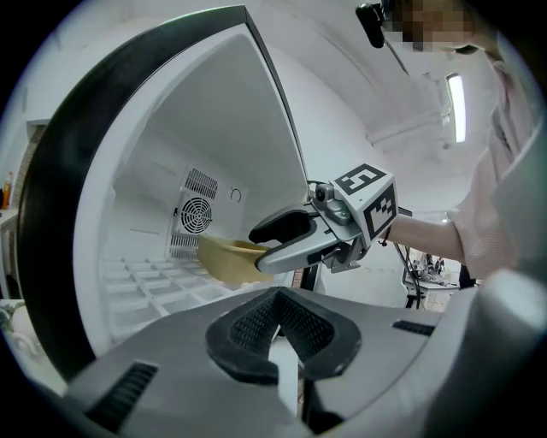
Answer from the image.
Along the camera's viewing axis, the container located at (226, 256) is 14.7 cm out.
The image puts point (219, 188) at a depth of 32.7 cm.
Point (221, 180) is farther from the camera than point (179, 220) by 10.1 cm.
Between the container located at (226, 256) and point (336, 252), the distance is 13.6 cm.
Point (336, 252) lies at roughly 15.3 cm from the camera.
